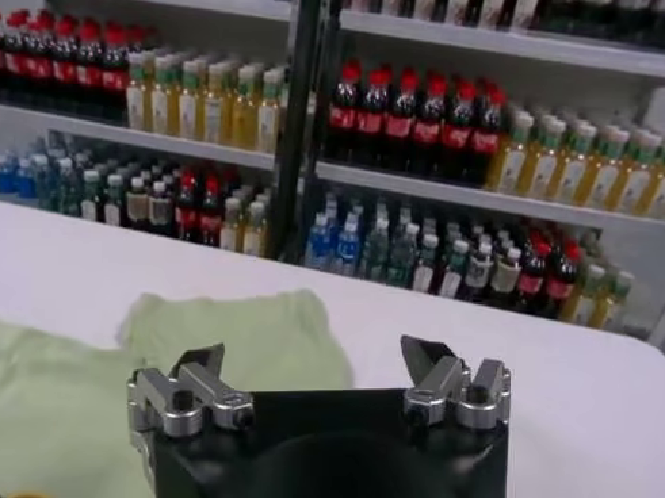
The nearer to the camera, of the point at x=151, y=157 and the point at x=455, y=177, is the point at x=455, y=177.
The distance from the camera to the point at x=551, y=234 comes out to 4.2 ft.
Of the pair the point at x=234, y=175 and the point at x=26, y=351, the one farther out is the point at x=234, y=175.
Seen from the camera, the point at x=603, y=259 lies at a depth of 4.1 ft.
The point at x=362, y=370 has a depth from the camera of 1.2 ft.
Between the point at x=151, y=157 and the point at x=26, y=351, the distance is 4.1 ft.
